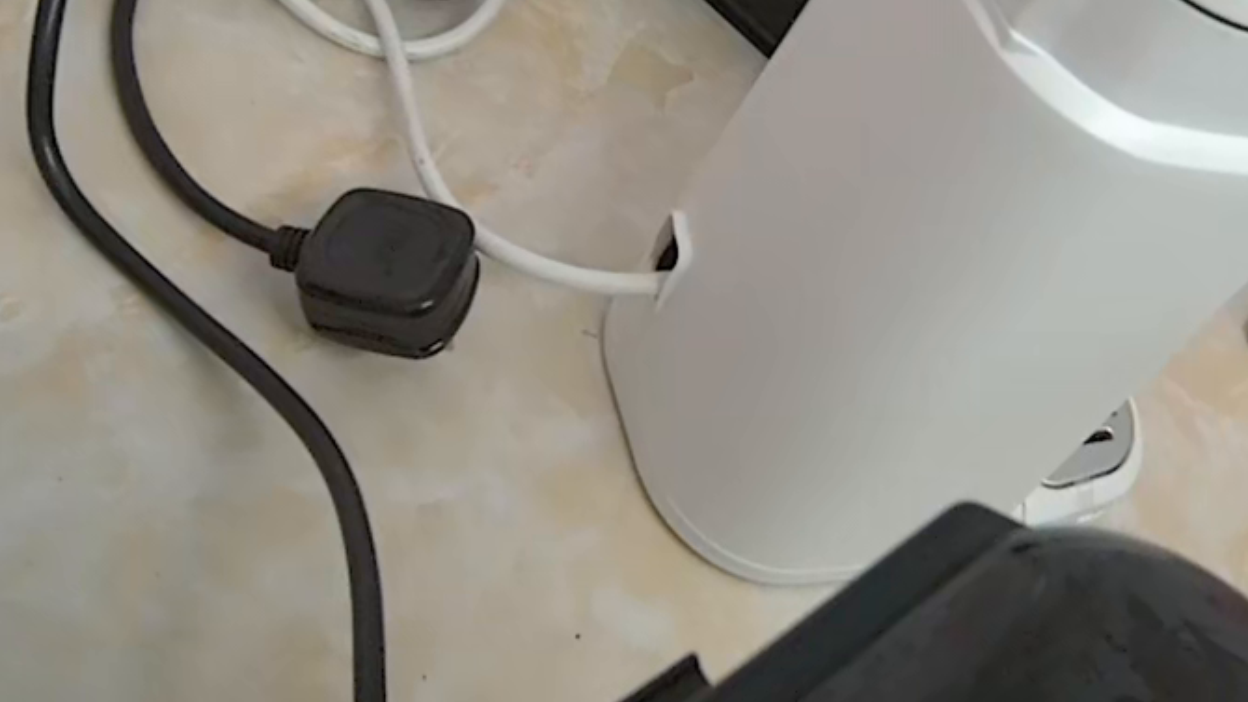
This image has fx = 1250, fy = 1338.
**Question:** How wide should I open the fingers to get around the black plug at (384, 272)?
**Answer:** 4.8cm

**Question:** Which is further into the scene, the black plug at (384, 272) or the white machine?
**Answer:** the black plug

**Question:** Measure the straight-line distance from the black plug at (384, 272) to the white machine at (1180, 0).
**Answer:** 21.6cm

